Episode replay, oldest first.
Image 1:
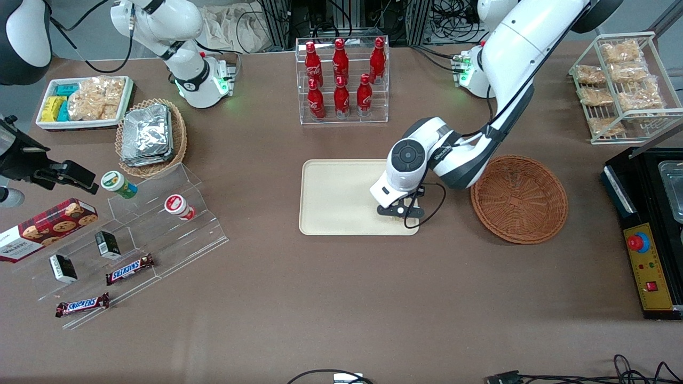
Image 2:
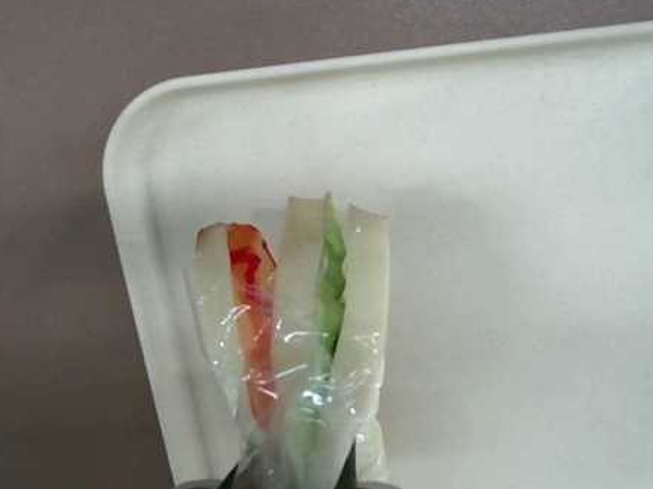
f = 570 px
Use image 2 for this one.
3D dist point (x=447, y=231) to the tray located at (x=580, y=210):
4.6 centimetres
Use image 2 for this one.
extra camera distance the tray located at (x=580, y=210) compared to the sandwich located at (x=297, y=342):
5.5 centimetres
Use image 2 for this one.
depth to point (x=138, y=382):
22.7 centimetres
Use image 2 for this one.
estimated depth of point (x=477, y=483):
22.2 centimetres
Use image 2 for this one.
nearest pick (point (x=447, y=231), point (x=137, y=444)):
point (x=447, y=231)
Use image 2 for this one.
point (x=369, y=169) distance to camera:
19.8 centimetres
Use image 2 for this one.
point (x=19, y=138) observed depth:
20.9 centimetres
